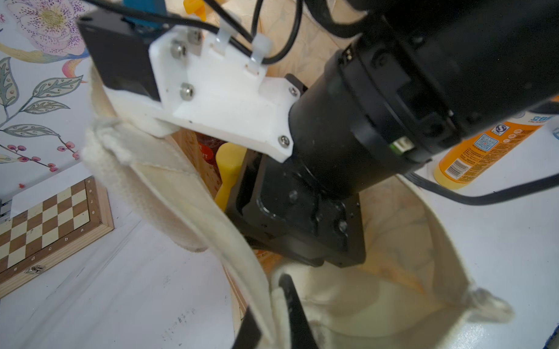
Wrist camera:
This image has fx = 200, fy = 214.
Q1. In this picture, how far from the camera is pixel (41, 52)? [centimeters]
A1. 36.1

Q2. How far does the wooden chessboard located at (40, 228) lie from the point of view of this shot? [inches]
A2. 14.1

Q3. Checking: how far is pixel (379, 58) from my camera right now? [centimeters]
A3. 6.7

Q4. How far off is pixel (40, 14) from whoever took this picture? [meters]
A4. 0.333

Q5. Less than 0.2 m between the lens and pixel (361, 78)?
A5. Yes

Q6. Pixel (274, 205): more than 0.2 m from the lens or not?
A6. No

